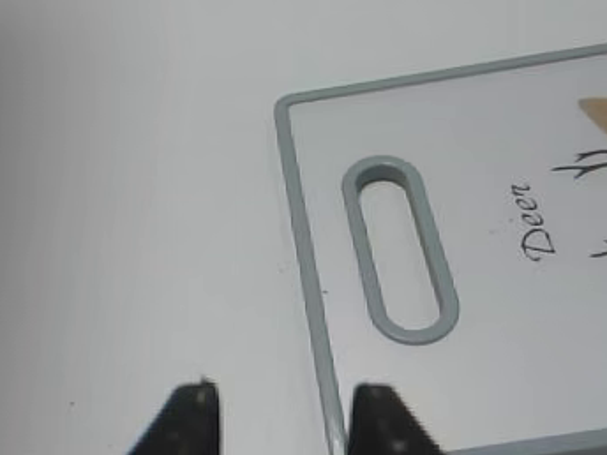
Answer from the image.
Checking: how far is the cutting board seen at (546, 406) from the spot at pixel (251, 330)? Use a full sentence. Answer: Between the cutting board seen at (546, 406) and the spot at pixel (251, 330), the distance is 12.9 centimeters.
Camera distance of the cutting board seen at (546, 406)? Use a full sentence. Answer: The distance between the lens and the cutting board seen at (546, 406) is 35.9 centimeters.
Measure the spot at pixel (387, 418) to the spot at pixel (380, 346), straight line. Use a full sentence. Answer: A string stretched from the spot at pixel (387, 418) to the spot at pixel (380, 346) would measure 27.8 centimeters.
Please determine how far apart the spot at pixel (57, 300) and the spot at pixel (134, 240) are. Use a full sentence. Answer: The straight-line distance between the spot at pixel (57, 300) and the spot at pixel (134, 240) is 4.8 centimeters.
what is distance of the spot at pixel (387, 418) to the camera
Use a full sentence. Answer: Seen from the camera, the spot at pixel (387, 418) lies at a depth of 10.6 centimeters.
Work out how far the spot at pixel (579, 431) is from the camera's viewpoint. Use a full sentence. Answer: In this image, the depth of the spot at pixel (579, 431) is roughly 35.2 centimeters.
